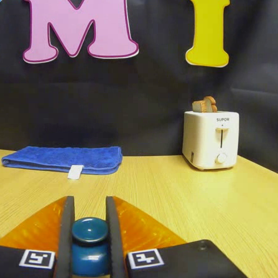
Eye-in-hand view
Q: I need to know: is the lid at (x=88, y=245) over 7 in from the camera?
A: No.
Q: What depth does the camera see the spot at pixel (x=48, y=36) at? In inches, please. Number only.
A: 20.2
Q: how far apart the lid at (x=88, y=245) and the spot at pixel (x=48, y=36)
In inches, please. Number only.
A: 26.0
Q: Please tell me the depth of the spot at pixel (x=152, y=238) as seen from the camera. In inches, please. Number only.
A: 3.8
Q: What distance is the spot at pixel (x=120, y=92) from the camera at? In inches, please. Number only.
A: 23.9
